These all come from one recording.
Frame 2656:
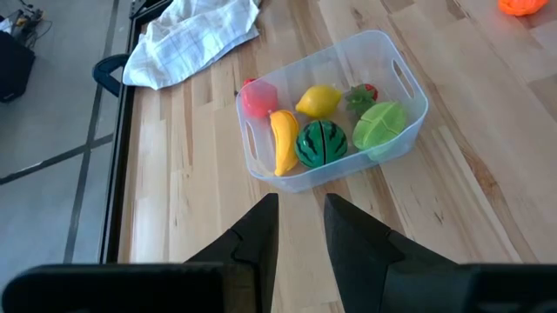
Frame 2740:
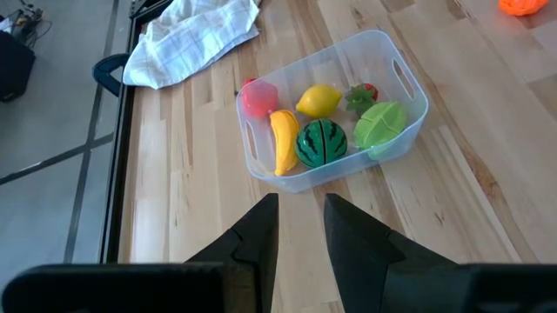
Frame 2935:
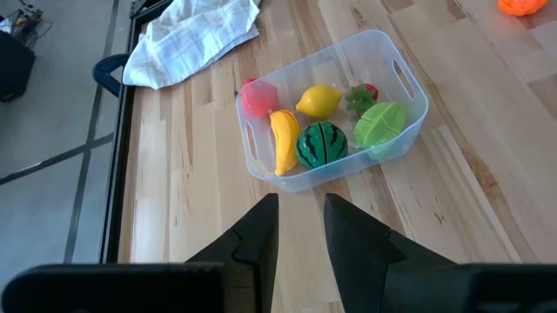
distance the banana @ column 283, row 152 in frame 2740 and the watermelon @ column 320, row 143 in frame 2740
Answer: About 5.0 centimetres, straight-line.
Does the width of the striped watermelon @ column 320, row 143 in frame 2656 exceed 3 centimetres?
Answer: yes
